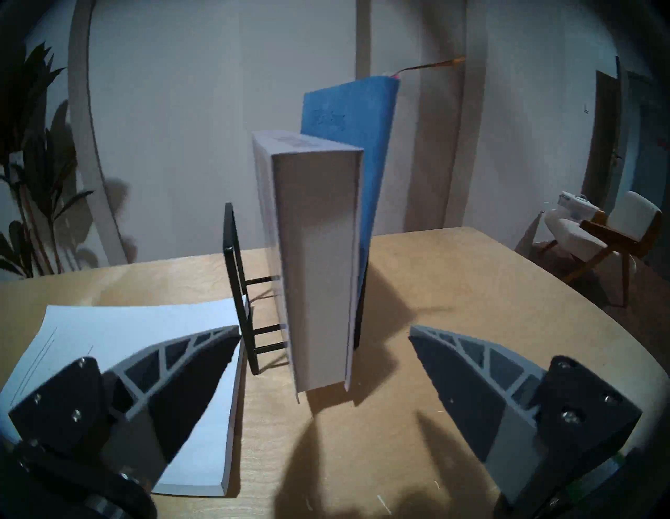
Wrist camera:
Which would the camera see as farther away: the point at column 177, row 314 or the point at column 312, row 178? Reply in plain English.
The point at column 177, row 314.
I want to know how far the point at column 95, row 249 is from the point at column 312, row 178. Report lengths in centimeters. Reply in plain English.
Somewhere around 151.0 cm.
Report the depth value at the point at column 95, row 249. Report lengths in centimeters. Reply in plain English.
About 109.1 cm.
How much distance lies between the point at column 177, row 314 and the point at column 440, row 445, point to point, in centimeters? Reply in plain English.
Straight line: 30.6 cm.
